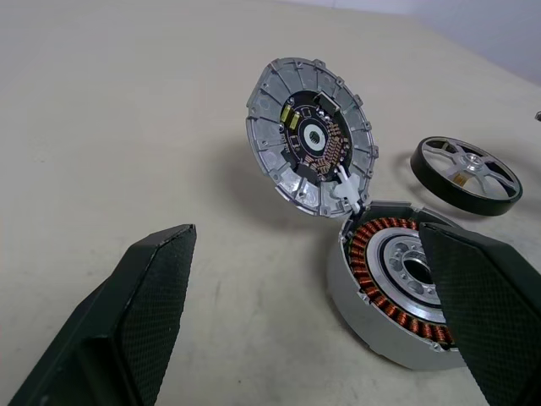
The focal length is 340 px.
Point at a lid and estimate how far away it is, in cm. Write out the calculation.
Position in the image: (308, 127)
Opposite edges: (285, 58), (337, 215)
Apparent span = sqrt((337 - 285)**2 + (215 - 58)**2) = 165 px
Physical span ~ 8.9 cm
Depth = focal length * physical span / apparent span = 340 * 8.9 / 165 = 18.3 cm
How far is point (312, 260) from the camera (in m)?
0.19
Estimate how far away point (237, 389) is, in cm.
13.1
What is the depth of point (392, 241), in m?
0.18
